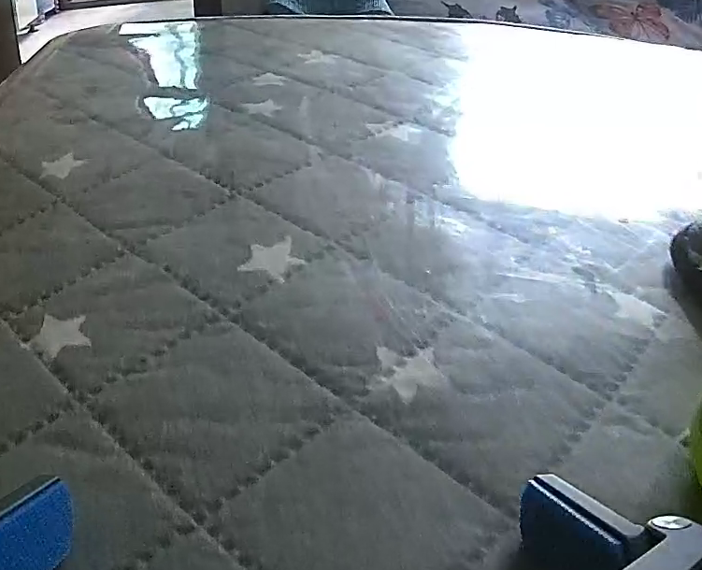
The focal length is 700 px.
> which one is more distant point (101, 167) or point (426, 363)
Point (101, 167).
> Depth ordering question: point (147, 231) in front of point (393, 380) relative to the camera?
No.
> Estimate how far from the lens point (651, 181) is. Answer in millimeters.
310 millimeters.
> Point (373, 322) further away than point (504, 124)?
No.
